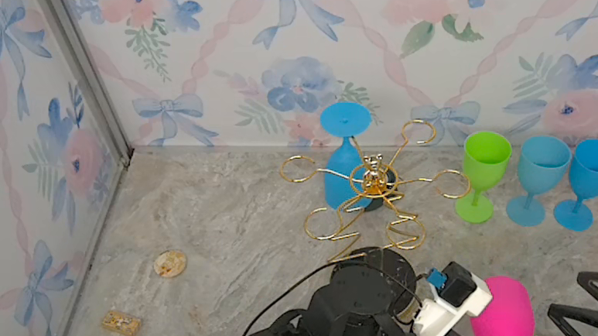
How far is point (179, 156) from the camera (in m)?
1.227
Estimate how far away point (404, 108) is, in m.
1.191
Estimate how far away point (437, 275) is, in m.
0.555
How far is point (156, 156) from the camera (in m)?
1.226
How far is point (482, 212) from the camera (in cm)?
113.4
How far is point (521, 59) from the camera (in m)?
1.107
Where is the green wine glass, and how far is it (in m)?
(486, 156), 1.006 m
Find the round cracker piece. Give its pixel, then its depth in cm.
(169, 264), 104.5 cm
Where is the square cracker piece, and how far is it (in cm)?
(129, 326), 95.9 cm
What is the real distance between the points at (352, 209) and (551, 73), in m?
0.555
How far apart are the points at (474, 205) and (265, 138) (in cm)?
46.5
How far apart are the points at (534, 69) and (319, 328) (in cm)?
81.1
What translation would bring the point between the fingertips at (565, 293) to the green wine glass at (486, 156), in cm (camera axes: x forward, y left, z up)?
41.1, -0.5, 17.9
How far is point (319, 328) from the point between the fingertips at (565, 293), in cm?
26.1
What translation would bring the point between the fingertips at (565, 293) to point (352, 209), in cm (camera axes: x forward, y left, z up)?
22.9, 22.5, 8.7
